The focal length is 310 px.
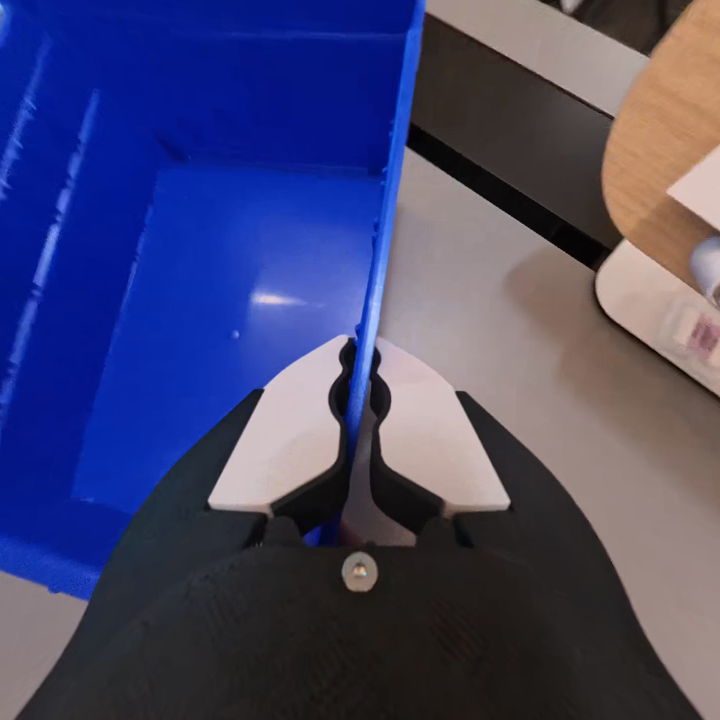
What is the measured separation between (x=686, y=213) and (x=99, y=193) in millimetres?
305

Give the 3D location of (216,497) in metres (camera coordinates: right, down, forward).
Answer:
(-0.031, 0.029, 0.065)

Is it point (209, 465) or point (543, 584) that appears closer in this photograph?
point (543, 584)

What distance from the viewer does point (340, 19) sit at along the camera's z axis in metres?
0.142

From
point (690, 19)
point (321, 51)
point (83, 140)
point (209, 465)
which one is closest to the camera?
point (209, 465)

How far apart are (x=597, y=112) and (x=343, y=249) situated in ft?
0.760

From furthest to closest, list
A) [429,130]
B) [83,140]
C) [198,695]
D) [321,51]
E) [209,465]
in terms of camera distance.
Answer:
[429,130] → [83,140] → [321,51] → [209,465] → [198,695]

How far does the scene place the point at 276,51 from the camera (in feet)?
0.519

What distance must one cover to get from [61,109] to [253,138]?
10.3 centimetres

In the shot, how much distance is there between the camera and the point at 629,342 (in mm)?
208

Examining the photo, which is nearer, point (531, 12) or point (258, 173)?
point (258, 173)

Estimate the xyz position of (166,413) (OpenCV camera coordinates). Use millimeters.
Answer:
(-131, 36, 208)

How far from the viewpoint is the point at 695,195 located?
10.5 centimetres

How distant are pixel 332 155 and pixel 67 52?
0.498 ft

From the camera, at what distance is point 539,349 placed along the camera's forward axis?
0.695 ft

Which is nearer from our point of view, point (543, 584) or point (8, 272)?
point (543, 584)

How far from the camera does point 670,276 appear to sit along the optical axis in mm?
208

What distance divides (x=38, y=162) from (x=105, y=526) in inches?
8.27

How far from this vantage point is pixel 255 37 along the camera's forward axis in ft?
0.506

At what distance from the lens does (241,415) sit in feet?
0.281

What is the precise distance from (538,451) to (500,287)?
0.375ft

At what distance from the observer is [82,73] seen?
0.576 feet

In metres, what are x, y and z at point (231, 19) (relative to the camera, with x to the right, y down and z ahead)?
(-0.063, -0.167, 0.149)
